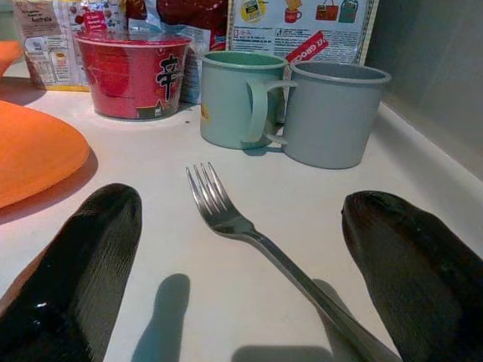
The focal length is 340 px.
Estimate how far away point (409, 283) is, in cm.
7.2
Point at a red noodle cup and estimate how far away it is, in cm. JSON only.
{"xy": [133, 73], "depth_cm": 36.3}
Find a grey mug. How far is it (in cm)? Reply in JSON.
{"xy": [330, 113], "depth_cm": 28.7}
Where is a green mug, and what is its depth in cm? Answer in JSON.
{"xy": [233, 99], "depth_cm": 31.3}
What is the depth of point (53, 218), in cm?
22.0
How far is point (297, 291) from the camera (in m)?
0.178
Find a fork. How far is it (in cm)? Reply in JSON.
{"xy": [236, 223], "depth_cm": 22.4}
